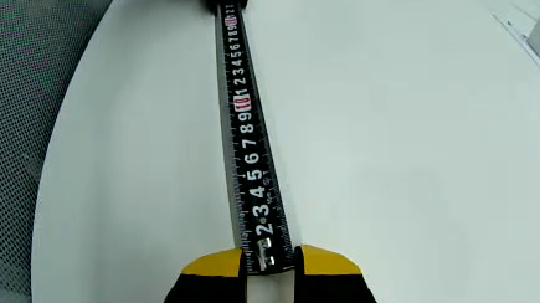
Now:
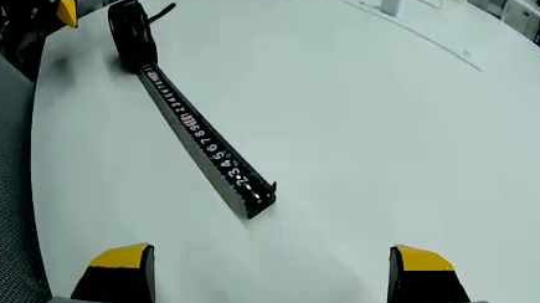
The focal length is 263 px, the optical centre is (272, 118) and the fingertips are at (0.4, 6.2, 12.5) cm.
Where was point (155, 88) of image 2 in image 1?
[223, 39]
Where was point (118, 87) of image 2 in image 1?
[191, 24]
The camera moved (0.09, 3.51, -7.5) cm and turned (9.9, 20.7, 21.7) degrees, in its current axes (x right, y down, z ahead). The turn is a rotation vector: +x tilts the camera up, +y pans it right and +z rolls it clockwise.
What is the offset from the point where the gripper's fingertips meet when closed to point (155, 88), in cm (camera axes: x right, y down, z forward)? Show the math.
Match in image 1: (223, 39)
Lens distortion: too large to triangulate
Depth ≈ 25.9 cm
Right of the camera ≈ -12.4 cm
Down from the camera ≈ -3.2 cm
From the fingertips = (right, down, depth) - fingertips = (-12.4, -3.2, 25.9) - (0.4, 6.2, 12.5) = (-12.8, -9.4, 13.4) cm
Is that point where the fingertips would close? no
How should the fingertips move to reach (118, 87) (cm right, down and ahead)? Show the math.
Match in image 1: (191, 24)
Lens distortion: too large to triangulate
Depth ≈ 28.0 cm
Right of the camera ≈ -18.8 cm
Down from the camera ≈ -3.8 cm
From the fingertips = (right, down, depth) - fingertips = (-18.8, -3.8, 28.0) - (0.4, 6.2, 12.5) = (-19.2, -10.0, 15.5) cm
Is that point where the fingertips would close? no
